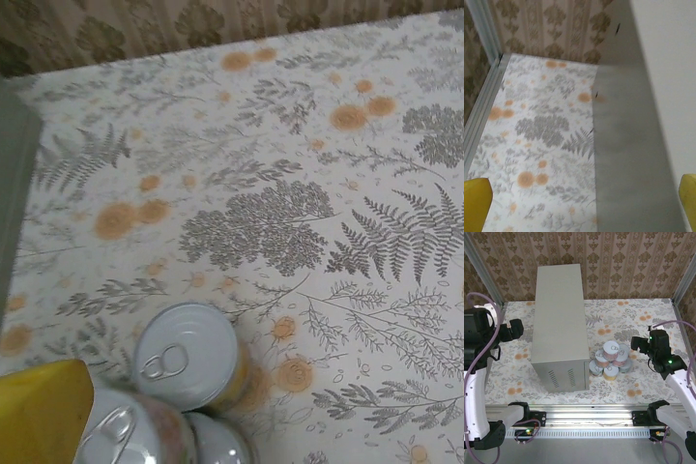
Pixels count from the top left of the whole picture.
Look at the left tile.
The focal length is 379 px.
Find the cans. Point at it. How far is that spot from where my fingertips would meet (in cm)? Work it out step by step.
Where the fingertips would meet: pixel (279, 375), depth ~ 9.3 cm
Cans: pixel (190, 353), depth ~ 26.4 cm
Forward = object depth - fingertip depth = 26.4 - 9.3 = 17.1 cm
Right of the fingertips ~ -6.0 cm
Down from the fingertips ~ 5.0 cm
Total distance = sqrt(forward**2 + right**2 + down**2) = sqrt(17.1**2 + (-6.0)**2 + 5.0**2) = 18.8 cm
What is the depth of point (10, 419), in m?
0.066
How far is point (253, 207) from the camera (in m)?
0.389
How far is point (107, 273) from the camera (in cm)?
37.0
